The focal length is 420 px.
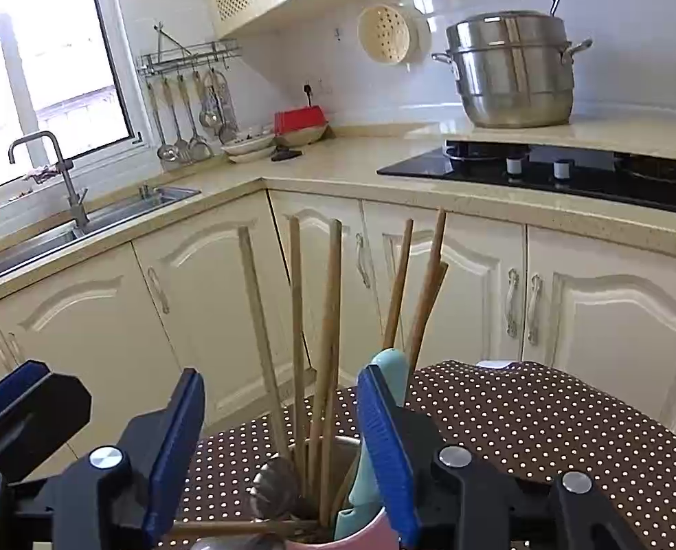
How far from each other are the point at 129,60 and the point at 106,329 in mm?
1069

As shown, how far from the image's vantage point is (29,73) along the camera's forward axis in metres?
1.173

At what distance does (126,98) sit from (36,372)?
163.7 centimetres

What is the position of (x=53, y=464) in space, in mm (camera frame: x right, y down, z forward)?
(-813, 569, 948)

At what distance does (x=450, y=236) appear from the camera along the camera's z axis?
0.776m

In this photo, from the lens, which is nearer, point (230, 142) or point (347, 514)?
point (347, 514)

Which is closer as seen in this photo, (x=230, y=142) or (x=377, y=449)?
(x=377, y=449)

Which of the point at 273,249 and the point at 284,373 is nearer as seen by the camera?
the point at 273,249

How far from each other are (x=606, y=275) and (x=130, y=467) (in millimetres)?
660

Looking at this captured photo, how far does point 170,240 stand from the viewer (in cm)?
106.4

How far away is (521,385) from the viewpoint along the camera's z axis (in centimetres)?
39.1

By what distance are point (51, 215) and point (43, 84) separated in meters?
0.539

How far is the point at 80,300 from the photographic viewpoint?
929 millimetres

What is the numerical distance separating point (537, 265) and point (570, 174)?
0.171m

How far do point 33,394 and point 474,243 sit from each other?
0.732 metres

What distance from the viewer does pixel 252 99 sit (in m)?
1.697

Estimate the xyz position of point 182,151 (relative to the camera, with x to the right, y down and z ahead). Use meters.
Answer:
(-0.604, -0.490, 1.544)

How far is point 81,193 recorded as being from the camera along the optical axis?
1.306 m

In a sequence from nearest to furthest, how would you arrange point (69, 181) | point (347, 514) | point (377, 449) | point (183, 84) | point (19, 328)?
point (377, 449), point (347, 514), point (19, 328), point (69, 181), point (183, 84)

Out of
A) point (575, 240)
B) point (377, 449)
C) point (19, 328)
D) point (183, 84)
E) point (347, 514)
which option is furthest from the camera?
point (183, 84)

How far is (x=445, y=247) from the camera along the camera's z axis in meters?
0.797

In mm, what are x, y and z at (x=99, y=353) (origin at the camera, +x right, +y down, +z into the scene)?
(-628, 212, 986)

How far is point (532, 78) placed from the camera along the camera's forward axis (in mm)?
719
